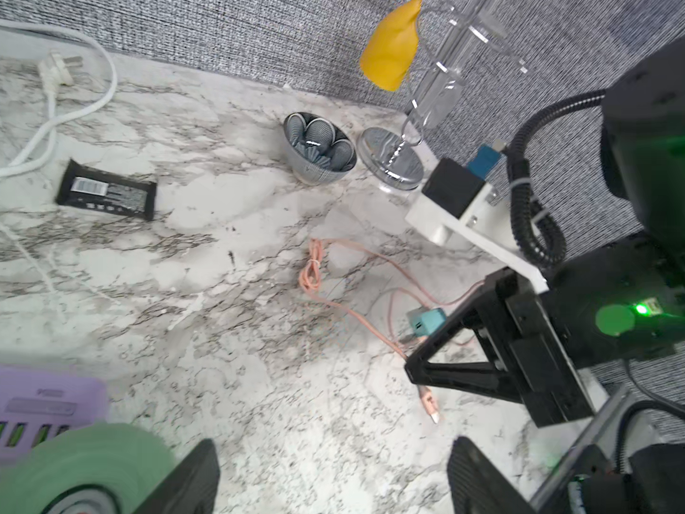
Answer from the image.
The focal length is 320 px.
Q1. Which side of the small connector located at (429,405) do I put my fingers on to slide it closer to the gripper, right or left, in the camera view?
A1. right

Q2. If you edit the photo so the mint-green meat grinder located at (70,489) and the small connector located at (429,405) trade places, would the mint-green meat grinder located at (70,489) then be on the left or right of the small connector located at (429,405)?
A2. right

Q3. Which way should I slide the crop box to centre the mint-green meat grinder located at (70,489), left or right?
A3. left

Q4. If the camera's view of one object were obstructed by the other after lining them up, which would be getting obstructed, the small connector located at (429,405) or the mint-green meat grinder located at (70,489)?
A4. the small connector

